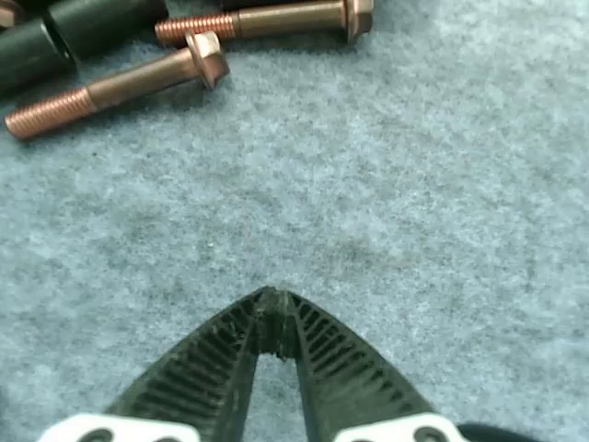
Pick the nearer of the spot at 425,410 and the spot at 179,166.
The spot at 425,410 is nearer.
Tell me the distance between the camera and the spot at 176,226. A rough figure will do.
It's roughly 14 cm from the lens.
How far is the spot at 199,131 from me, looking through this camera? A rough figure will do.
It's roughly 14 cm from the lens.
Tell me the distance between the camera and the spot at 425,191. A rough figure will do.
14 cm, roughly.
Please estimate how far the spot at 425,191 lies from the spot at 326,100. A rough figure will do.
My estimate is 5 cm.
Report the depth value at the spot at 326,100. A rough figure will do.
Roughly 15 cm.
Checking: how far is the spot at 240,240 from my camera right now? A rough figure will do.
Estimated at 14 cm.
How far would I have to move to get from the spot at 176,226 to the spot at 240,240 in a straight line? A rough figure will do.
That's roughly 2 cm.
